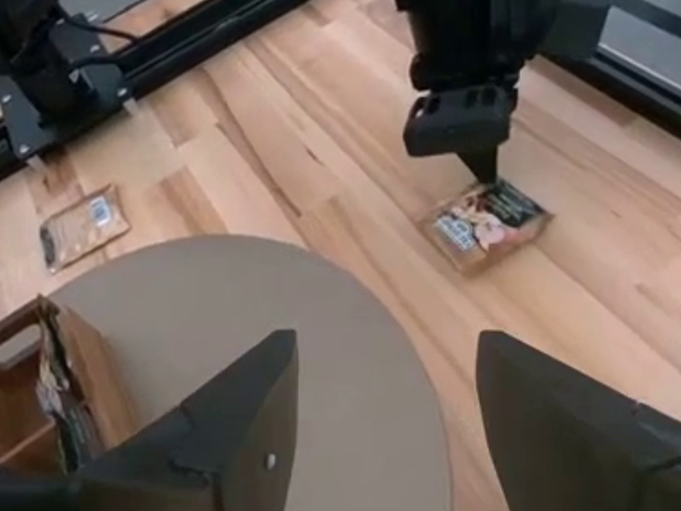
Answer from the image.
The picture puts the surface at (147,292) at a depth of 0.45 m.
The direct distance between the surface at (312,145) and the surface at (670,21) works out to 1.66 m.
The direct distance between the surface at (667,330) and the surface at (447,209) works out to 0.16 m.
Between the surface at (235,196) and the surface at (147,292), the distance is 0.10 m.
